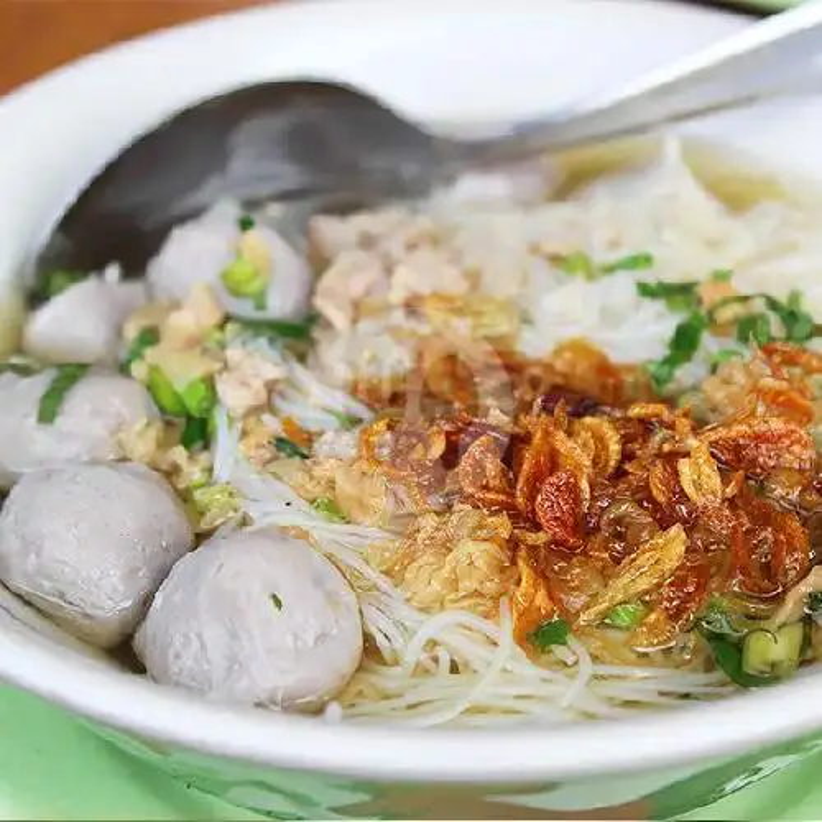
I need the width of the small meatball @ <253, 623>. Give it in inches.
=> about 1.1 inches
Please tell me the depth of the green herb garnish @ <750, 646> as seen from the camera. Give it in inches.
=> about 9.3 inches
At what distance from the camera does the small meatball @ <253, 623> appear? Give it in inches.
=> about 8.9 inches
